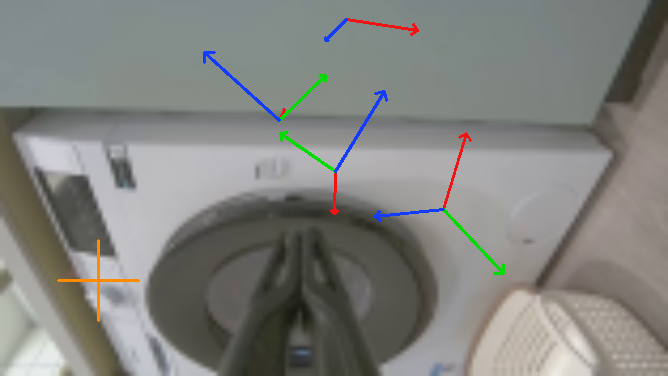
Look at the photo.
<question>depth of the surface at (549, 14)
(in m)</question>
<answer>0.404 metres</answer>
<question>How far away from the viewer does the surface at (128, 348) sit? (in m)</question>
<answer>0.695 metres</answer>
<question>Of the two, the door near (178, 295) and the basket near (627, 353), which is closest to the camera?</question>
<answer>The basket</answer>
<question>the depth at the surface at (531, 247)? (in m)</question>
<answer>0.615 metres</answer>
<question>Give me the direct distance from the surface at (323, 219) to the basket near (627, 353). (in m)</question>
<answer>0.391 metres</answer>
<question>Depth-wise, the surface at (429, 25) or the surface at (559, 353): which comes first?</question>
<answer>The surface at (429, 25)</answer>
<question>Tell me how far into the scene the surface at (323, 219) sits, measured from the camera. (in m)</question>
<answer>0.468 metres</answer>
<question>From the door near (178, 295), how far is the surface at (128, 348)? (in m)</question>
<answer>0.274 metres</answer>
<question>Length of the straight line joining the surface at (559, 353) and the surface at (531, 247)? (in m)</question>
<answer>0.194 metres</answer>
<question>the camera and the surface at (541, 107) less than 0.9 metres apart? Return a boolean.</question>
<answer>True</answer>
